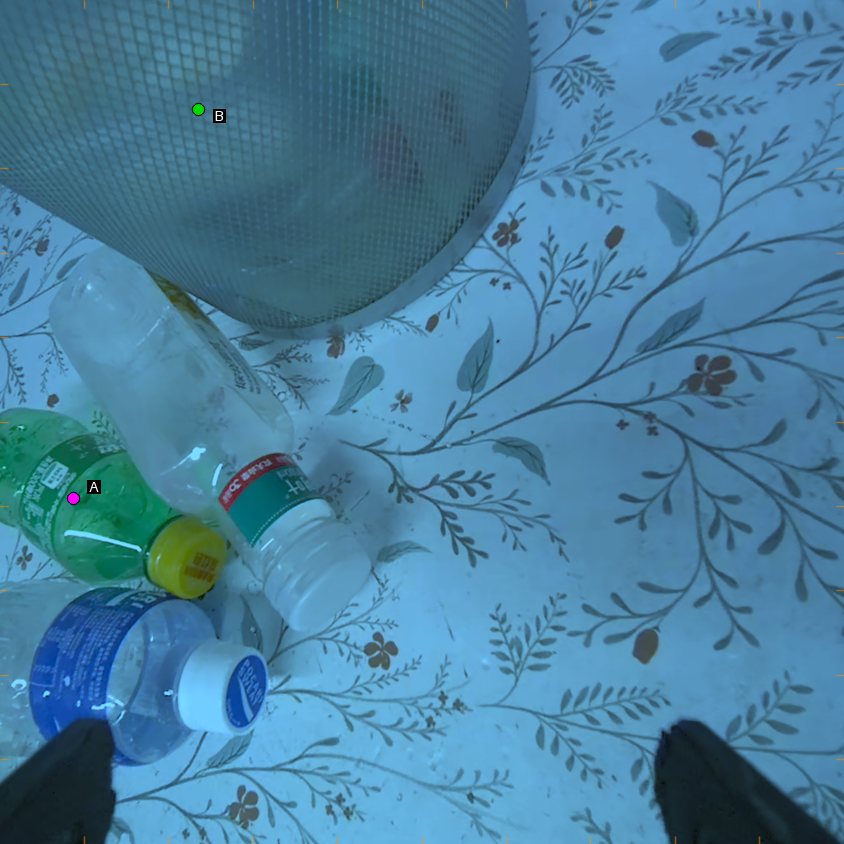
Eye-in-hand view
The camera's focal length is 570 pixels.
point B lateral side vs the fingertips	left
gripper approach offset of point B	13 cm
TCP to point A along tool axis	16 cm
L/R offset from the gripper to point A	14 cm left
